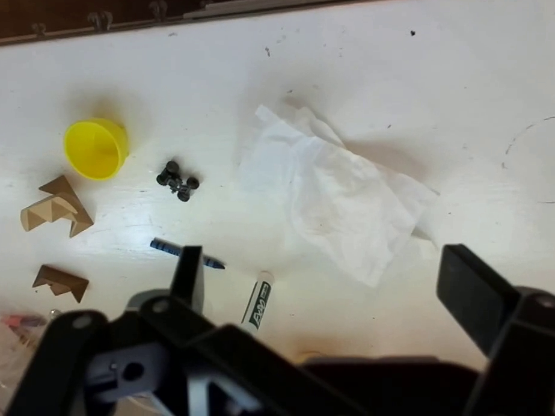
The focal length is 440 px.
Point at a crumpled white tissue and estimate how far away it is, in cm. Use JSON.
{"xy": [340, 199], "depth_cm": 42.1}
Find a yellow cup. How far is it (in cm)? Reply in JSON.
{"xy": [95, 148], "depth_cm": 42.9}
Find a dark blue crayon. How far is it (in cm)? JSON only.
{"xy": [163, 246], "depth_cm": 49.6}
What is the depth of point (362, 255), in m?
0.444
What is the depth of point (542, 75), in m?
0.336
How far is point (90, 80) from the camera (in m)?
0.426
